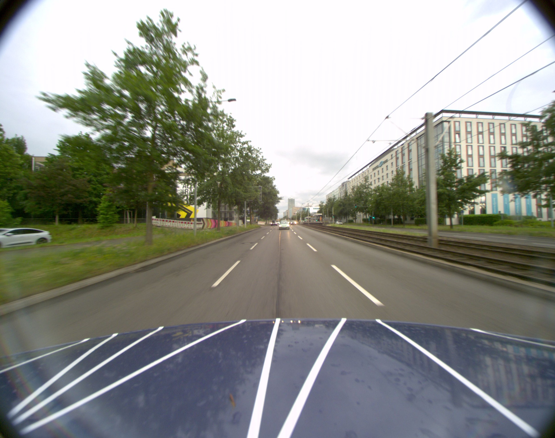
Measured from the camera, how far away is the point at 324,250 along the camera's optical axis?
33.9ft

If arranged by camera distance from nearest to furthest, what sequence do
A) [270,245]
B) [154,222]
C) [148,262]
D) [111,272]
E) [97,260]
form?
[111,272]
[97,260]
[148,262]
[270,245]
[154,222]

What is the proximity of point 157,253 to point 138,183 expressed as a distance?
7050 millimetres

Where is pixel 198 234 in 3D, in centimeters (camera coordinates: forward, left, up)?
(1565, 643, -107)

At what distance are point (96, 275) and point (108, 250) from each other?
2447mm

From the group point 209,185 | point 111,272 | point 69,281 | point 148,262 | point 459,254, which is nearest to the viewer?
point 69,281

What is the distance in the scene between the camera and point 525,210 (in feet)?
147

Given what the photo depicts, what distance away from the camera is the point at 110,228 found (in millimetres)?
19766

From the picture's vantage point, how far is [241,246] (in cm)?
1277

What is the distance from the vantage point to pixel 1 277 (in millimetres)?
4883

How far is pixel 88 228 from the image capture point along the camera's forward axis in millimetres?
20131

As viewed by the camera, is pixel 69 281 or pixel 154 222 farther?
pixel 154 222

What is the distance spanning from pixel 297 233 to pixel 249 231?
9.35 meters

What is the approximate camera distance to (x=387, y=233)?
1964cm

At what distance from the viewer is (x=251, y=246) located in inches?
502

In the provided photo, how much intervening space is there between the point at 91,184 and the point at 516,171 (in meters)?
46.5

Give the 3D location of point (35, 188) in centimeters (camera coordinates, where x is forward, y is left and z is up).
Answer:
(1887, 2354, 320)

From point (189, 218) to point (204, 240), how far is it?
17.2 meters

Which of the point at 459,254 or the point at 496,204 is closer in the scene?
the point at 459,254

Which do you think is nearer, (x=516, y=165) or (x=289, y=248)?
(x=289, y=248)

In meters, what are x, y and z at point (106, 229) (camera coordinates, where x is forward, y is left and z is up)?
(19.72, 17.44, -0.80)

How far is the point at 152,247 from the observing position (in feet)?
31.8

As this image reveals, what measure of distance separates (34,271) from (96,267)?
1.24 meters
